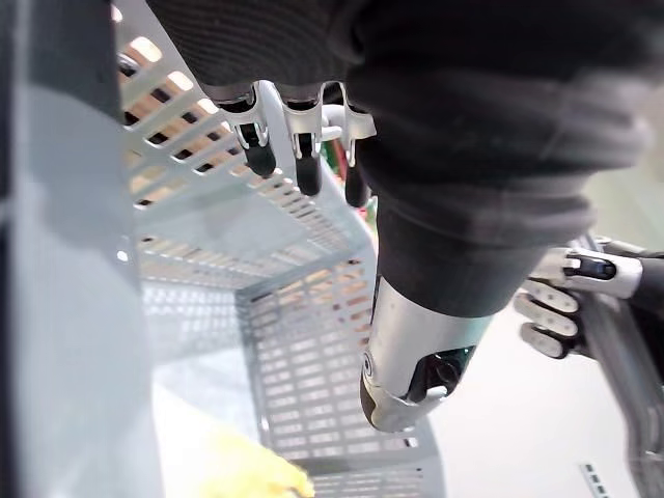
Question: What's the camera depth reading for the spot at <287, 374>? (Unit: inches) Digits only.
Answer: 15

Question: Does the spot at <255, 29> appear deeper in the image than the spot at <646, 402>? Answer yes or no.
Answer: no

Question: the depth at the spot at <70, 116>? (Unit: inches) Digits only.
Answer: 3

